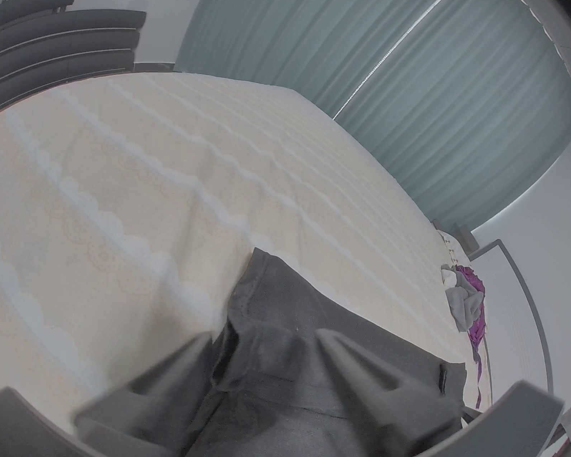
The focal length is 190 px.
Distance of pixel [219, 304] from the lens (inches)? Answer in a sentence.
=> In this image, the depth of pixel [219, 304] is roughly 4.6 in.
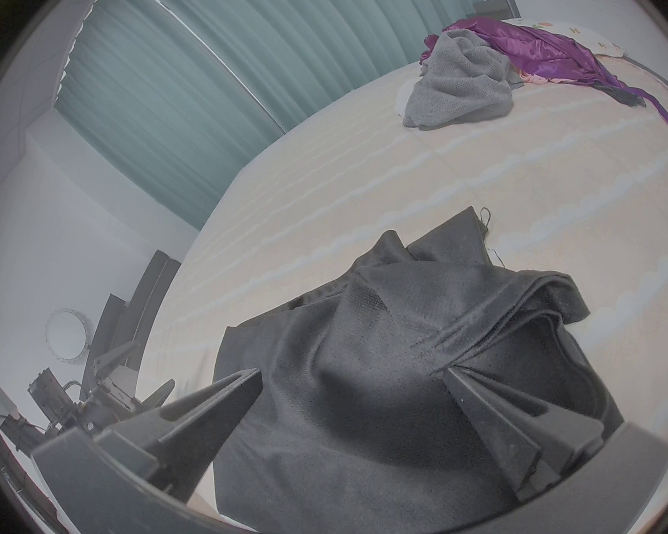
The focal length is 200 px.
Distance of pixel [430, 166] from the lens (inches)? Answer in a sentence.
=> In this image, the depth of pixel [430, 166] is roughly 7.6 in.
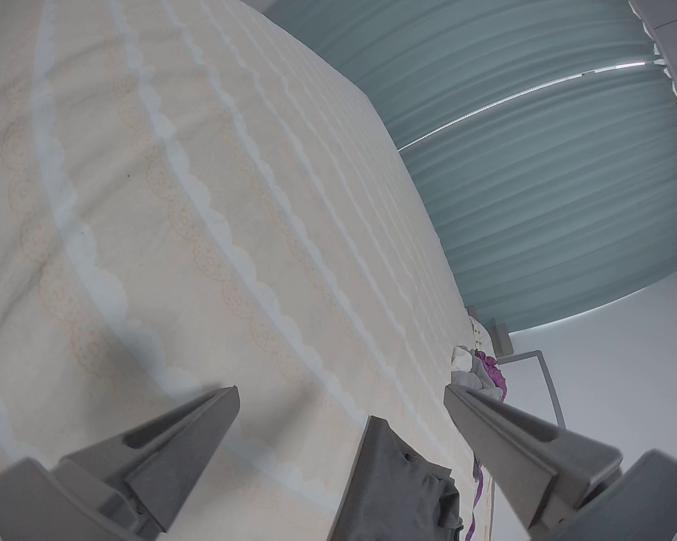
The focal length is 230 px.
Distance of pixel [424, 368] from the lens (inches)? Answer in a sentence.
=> In this image, the depth of pixel [424, 368] is roughly 14.0 in.
